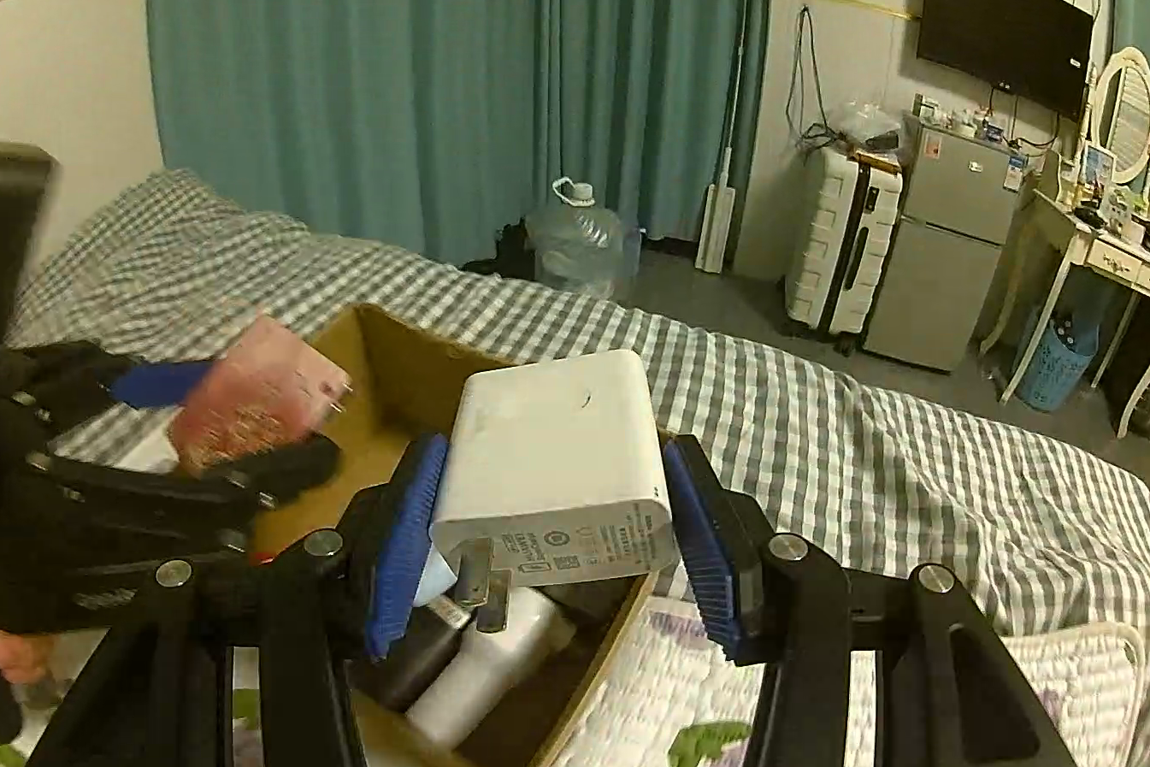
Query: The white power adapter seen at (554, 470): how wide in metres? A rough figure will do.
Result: 0.05
